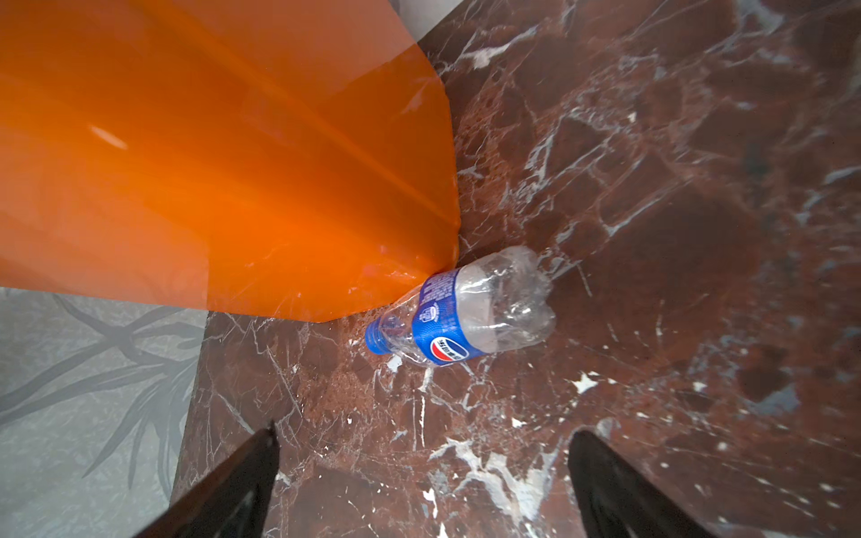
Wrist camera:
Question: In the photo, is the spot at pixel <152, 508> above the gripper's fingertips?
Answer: No

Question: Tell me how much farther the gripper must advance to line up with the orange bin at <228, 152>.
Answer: About 6.9 centimetres

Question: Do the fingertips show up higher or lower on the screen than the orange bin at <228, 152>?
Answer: Lower

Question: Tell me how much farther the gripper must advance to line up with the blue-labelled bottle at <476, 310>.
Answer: About 9.4 centimetres

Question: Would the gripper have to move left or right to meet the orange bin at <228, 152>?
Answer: Left

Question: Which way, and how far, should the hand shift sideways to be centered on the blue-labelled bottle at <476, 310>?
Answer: Right: 3.7 centimetres

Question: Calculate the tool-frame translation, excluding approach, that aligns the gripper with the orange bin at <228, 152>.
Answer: Left: 7.6 centimetres, then up: 7.3 centimetres

